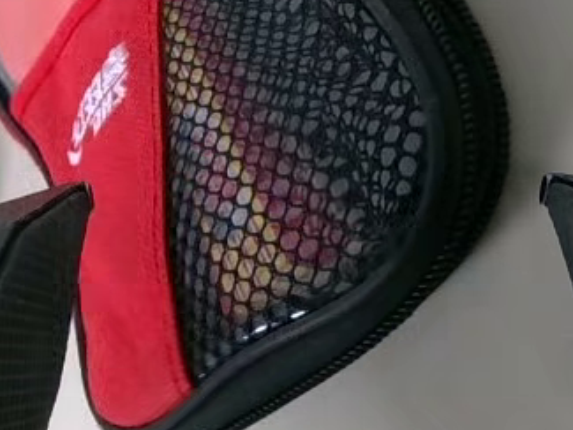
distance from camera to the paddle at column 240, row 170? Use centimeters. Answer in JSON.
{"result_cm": 14.4}
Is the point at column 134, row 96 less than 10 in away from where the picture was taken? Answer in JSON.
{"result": true}
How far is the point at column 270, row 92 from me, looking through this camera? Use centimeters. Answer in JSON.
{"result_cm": 14.1}
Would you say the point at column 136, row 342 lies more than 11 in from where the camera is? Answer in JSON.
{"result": false}
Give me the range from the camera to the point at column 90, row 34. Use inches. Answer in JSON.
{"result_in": 7.5}
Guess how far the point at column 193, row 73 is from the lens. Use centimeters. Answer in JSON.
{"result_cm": 15.8}
